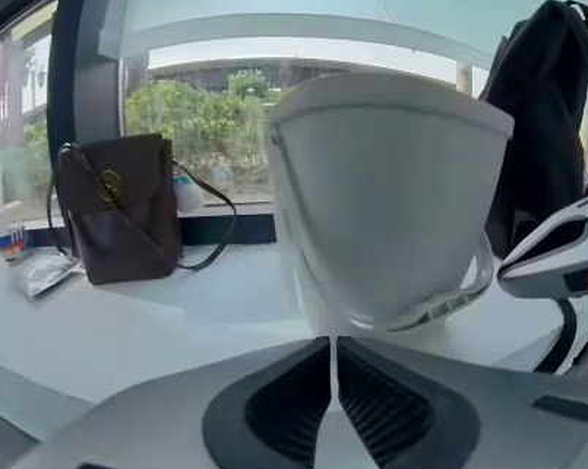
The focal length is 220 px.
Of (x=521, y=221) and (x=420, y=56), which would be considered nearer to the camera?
(x=521, y=221)

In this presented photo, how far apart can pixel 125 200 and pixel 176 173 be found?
8.3cm

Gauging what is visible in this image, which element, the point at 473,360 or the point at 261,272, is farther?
the point at 261,272

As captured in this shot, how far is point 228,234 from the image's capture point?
0.339 metres

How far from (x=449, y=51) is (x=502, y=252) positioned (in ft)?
1.386

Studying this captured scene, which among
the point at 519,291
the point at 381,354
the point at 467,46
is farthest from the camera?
the point at 467,46

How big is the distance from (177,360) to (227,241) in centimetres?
19.5

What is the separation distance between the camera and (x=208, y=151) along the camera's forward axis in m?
0.416

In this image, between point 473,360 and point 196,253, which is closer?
point 473,360

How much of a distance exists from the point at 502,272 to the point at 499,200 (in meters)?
0.197

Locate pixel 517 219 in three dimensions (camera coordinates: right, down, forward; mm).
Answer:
(325, -21, 227)

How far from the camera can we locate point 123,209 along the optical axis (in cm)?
25.7

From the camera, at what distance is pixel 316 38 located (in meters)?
0.313

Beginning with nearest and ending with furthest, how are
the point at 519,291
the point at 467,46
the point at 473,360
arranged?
the point at 519,291 → the point at 473,360 → the point at 467,46

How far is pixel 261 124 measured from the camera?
40.1 centimetres

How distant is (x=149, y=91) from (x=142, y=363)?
1.486ft

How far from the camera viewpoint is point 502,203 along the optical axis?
248 mm

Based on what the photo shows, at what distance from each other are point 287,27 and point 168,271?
1.443 ft

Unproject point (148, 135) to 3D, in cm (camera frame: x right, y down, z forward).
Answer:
(-19.5, -12.8, 25.7)

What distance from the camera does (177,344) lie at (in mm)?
186

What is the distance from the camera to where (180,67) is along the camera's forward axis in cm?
34.1

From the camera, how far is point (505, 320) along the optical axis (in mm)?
168

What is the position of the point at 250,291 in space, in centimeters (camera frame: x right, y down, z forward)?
(-5.2, 6.7, 25.8)
